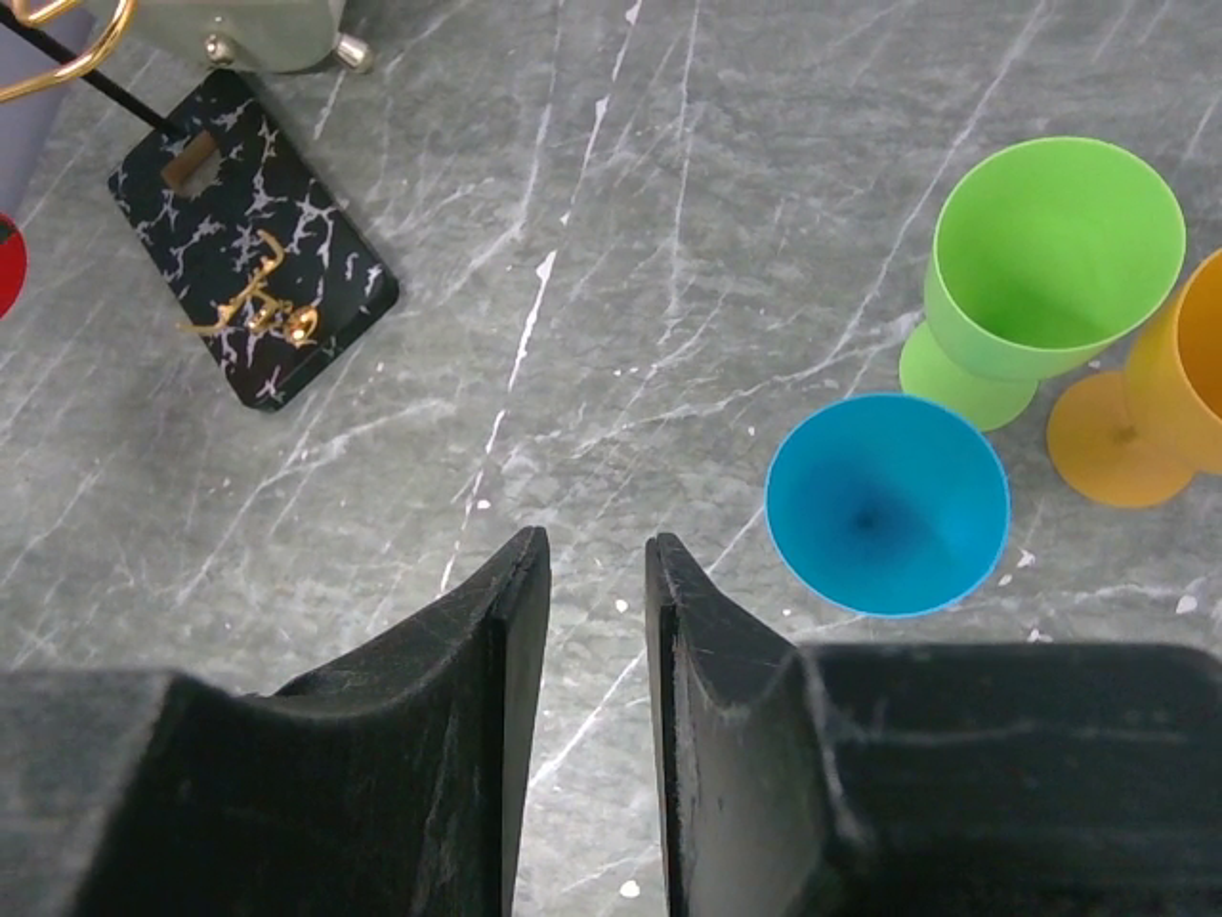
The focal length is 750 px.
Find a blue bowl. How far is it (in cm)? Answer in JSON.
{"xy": [881, 449], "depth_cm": 32.1}
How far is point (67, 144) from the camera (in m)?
0.644
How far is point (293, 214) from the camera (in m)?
0.544
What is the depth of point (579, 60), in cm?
52.8
